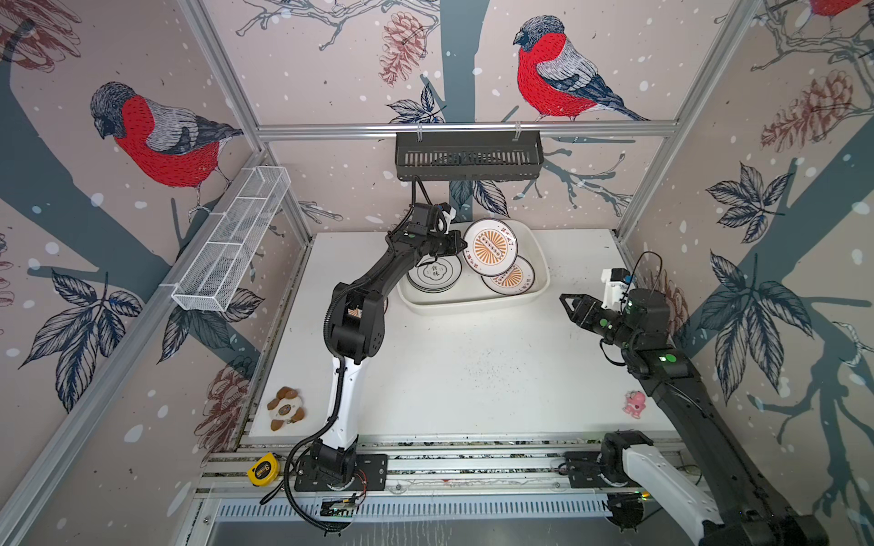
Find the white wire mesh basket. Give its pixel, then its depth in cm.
(210, 281), 71.6 cm
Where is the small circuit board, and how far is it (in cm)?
(344, 508), 72.1 cm
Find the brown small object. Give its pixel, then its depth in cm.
(287, 408), 81.6 cm
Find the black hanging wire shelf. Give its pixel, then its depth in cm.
(446, 155), 108.0 cm
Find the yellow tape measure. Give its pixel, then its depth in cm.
(264, 471), 73.6 cm
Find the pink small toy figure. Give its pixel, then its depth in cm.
(636, 400), 83.3 cm
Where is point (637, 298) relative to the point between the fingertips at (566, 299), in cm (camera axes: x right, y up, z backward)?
5.5, 2.2, 19.5
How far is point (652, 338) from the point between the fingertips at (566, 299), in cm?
22.2
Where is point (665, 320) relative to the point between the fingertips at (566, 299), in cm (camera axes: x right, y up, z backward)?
8.9, -1.2, 21.6
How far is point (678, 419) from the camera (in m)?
0.495
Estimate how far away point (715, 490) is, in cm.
43.4
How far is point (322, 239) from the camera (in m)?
1.242
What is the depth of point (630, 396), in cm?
84.2
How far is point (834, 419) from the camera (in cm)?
57.4
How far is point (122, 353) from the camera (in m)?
0.552
